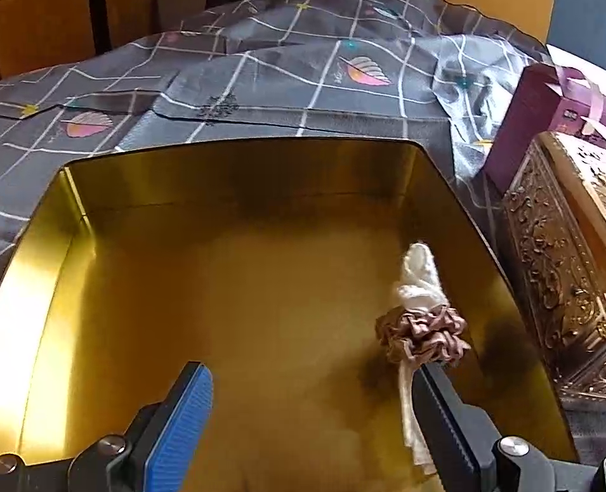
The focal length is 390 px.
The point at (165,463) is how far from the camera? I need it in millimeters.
That's 74 mm.
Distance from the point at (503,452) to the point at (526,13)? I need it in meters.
Estimated: 1.080 m.
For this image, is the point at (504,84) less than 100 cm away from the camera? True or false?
true
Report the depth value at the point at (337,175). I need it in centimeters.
Close to 30.0 cm.
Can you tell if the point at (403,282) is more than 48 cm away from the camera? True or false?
false
